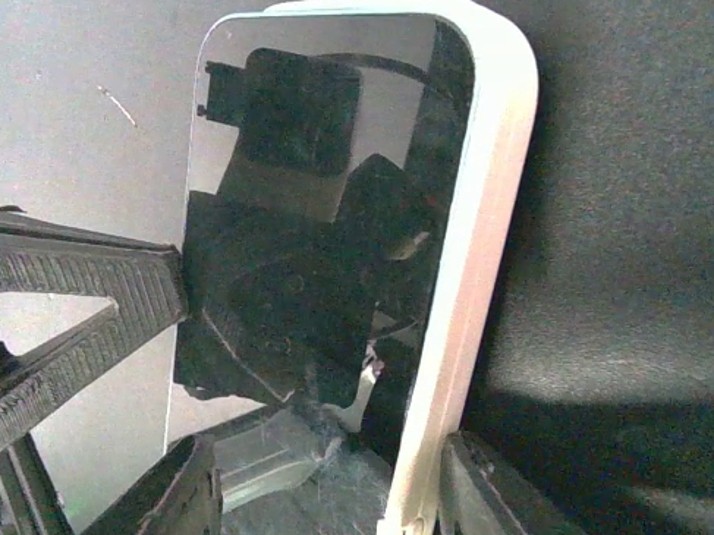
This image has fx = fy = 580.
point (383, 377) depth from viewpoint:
9 cm.
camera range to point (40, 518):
33 cm.
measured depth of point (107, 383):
23 cm.
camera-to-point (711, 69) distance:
7 cm.
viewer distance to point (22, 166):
32 cm.
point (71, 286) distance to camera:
12 cm.
